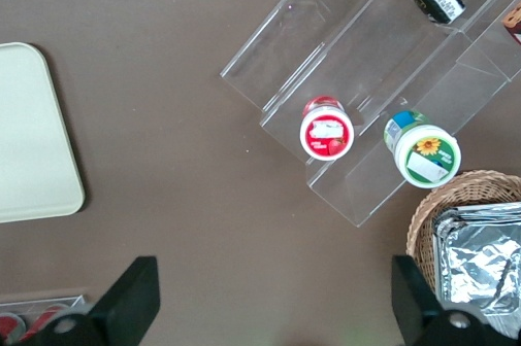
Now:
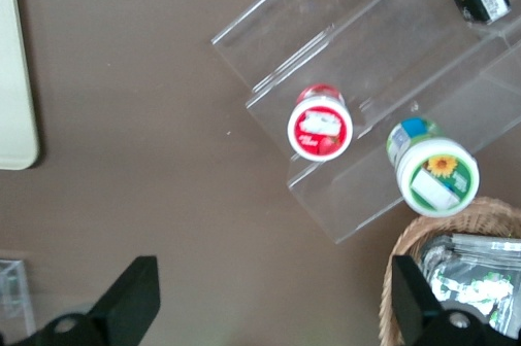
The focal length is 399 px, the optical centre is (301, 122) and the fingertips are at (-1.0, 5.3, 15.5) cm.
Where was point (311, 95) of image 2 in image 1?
[314, 107]
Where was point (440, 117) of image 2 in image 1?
[424, 107]
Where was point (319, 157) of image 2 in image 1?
[330, 157]
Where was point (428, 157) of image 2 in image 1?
[416, 141]
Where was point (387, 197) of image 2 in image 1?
[393, 180]
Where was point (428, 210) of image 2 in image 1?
[425, 183]
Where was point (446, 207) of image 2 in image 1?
[438, 178]
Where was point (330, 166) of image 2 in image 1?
[341, 163]
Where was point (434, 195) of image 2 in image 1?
[427, 170]
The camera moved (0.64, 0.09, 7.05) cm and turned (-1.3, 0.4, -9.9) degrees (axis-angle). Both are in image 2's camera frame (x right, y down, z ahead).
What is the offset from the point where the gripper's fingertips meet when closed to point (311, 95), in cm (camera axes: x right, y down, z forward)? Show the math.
Same point in image 1: (314, 107)
Lens distortion: small
Corrected for the turn = (314, 107) rotated by (1.3, -0.4, 9.9) degrees = (314, 100)
Shift in y = 100 - 95 = 5 px, too small to triangulate
Estimated depth ≈ 37.2 cm
Right of the camera = (x - centre x) * depth / focal length = (311 - 301) * 37.2 / 399 = 0.9 cm
Down from the camera = (y - centre y) * depth / focal length = (95 - 122) * 37.2 / 399 = -2.5 cm
From the fingertips = (right, down, depth) - fingertips = (0.9, -2.5, 37.2) - (-1.0, 5.3, 15.5) = (1.9, -7.8, 21.7) cm
Would the fingertips close on that exact spot? no
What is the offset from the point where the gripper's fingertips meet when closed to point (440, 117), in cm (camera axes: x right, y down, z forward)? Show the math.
Same point in image 1: (424, 107)
Lens distortion: small
Corrected for the turn = (424, 107) rotated by (1.3, -0.4, 9.9) degrees = (423, 119)
Shift in x = 423 - 440 = -17 px
Pixels from centre = 423 - 301 = 122 px
Depth = (focal length * move right - pixels from centre * move ahead) / shift = (399 * 0.64 - 122 * 7.05) / (-17) = (255.36 - 860.1) / (-17) = -604.74 / (-17) = 35.6 cm
Right of the camera = (x - centre x) * depth / focal length = (440 - 301) * 35.6 / 399 = 12.4 cm
Down from the camera = (y - centre y) * depth / focal length = (117 - 122) * 35.6 / 399 = -0.4 cm
From the fingertips = (right, down, depth) - fingertips = (12.4, -0.4, 35.6) - (-1.0, 5.3, 15.5) = (13.4, -5.7, 20.1) cm
Would the fingertips close on that exact spot? no
